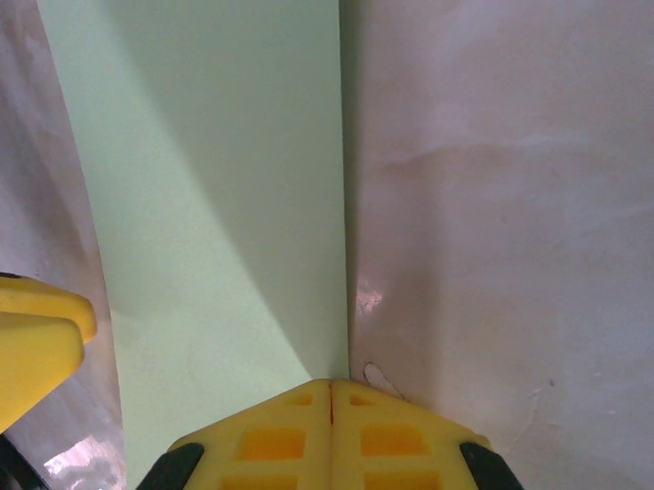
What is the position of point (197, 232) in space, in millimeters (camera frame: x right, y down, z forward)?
(-34, -5, 107)

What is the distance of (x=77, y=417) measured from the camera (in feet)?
0.677

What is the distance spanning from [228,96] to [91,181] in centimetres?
7.3

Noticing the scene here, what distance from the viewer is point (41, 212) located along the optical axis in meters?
0.165

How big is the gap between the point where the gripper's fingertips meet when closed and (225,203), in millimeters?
53

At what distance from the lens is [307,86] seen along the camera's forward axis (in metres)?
0.077

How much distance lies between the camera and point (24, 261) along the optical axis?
0.192m

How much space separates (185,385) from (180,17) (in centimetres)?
10.6

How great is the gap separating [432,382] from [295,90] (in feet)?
0.206

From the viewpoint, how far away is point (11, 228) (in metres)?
0.190

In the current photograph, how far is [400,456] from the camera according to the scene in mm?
61

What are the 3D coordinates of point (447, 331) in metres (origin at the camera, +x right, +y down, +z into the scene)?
(0.022, 0.015, 0.073)

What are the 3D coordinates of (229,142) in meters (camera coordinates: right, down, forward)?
(-0.022, -0.024, 0.092)

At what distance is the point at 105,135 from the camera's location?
4.77 inches

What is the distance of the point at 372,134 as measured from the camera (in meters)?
0.072

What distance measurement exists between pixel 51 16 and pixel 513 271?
0.148 metres

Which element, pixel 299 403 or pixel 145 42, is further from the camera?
pixel 145 42

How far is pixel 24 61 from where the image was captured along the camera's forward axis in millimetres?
140

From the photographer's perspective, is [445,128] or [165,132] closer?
[445,128]

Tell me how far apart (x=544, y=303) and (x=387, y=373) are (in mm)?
35

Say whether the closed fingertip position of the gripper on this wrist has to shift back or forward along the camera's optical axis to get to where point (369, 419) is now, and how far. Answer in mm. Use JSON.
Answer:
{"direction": "back", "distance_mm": 21}

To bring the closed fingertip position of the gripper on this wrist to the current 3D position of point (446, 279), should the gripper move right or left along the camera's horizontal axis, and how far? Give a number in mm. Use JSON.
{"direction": "right", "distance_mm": 20}

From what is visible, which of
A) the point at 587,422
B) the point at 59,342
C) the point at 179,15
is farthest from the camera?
the point at 59,342

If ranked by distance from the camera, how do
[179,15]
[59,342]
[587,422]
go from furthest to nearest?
1. [59,342]
2. [179,15]
3. [587,422]

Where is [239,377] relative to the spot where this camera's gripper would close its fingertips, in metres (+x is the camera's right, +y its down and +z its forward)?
(-0.025, 0.001, 0.020)
